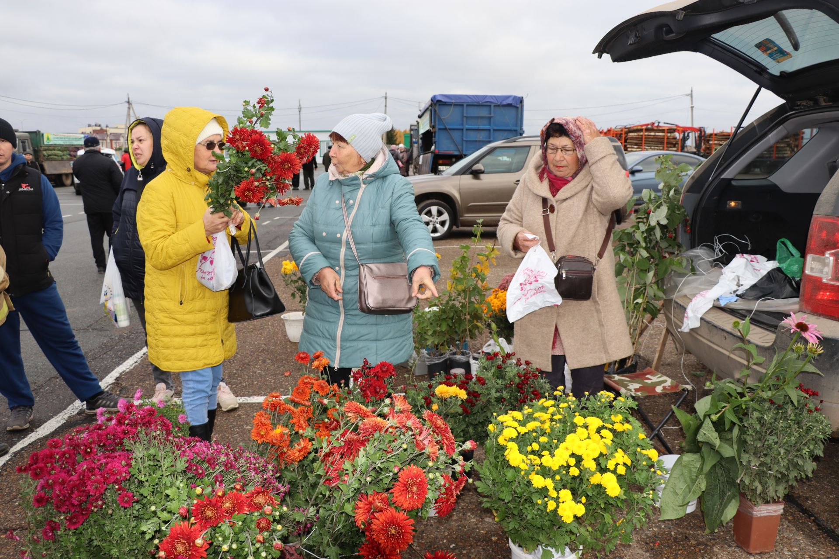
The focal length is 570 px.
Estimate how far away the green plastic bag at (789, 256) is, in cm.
364.3
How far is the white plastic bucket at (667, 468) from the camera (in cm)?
283.6
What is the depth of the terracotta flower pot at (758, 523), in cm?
254.7
